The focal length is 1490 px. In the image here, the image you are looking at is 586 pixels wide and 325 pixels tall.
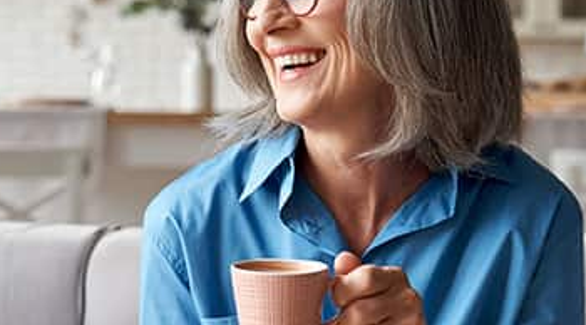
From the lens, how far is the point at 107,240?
6.02 ft

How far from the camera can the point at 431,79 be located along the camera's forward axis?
127cm

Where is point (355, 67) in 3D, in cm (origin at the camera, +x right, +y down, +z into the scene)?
(5, -8, 127)

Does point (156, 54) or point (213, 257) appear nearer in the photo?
point (213, 257)

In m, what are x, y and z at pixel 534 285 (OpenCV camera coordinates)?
(0.21, 0.11, 1.28)

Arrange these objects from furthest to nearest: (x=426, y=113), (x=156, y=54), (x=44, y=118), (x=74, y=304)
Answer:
(x=156, y=54) > (x=44, y=118) > (x=74, y=304) > (x=426, y=113)

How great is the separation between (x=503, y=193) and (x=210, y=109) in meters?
3.74

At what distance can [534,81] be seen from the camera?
6.55 metres

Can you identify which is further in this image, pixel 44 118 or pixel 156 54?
pixel 156 54

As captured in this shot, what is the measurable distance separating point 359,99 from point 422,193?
108 mm

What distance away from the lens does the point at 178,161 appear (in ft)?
15.0

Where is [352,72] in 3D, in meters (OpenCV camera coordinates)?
(0.05, -0.08, 1.27)

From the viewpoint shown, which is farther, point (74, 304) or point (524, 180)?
point (74, 304)

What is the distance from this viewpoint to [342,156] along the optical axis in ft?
4.41

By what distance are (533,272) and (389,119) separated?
183 mm

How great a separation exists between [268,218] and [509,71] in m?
0.25

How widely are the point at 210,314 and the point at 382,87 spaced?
10.0 inches

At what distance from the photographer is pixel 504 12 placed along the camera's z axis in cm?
133

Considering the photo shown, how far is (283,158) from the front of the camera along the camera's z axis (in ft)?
4.42

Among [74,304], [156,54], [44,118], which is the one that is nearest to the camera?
[74,304]

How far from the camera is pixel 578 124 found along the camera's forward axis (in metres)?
4.47

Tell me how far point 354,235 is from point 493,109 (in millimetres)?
169

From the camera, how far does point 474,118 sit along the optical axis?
1.33 meters
